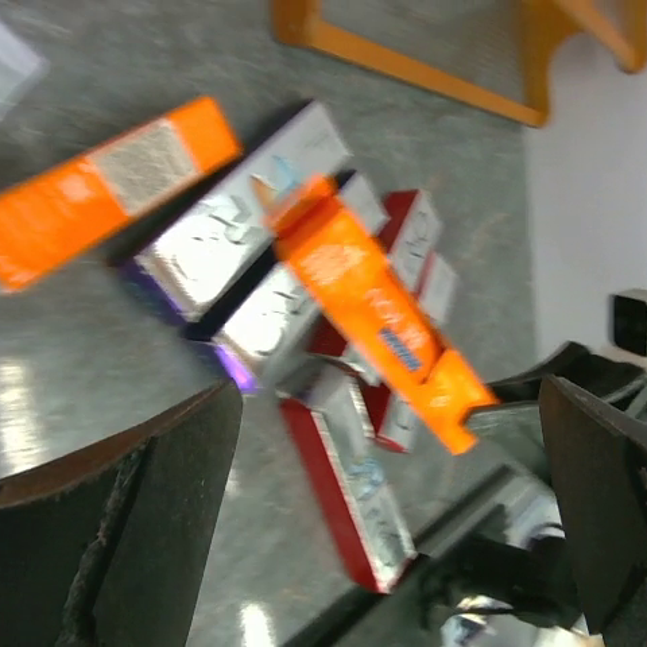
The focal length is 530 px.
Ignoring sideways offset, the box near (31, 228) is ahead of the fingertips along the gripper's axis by 109 millimetres.
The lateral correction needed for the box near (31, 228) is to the left.
